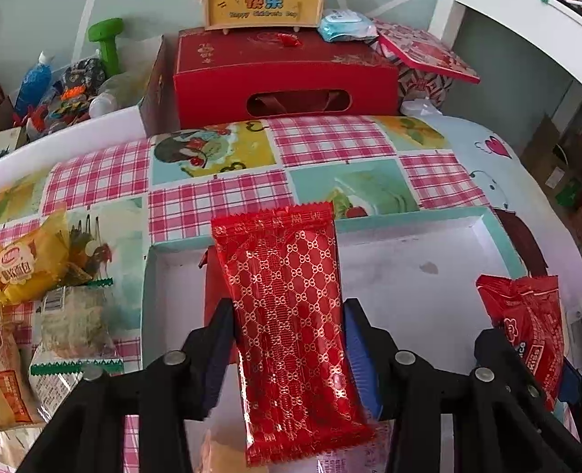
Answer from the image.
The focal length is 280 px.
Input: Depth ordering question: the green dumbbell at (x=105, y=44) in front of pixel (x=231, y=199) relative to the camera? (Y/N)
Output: N
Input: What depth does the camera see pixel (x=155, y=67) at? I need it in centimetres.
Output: 32.8 centimetres
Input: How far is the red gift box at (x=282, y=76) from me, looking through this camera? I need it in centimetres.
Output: 32.5 centimetres
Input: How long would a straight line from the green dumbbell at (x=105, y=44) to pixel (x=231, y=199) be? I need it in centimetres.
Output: 44.3 centimetres
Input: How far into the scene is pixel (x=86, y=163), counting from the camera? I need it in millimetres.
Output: 230 millimetres
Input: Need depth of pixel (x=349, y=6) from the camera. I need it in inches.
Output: 17.6 inches
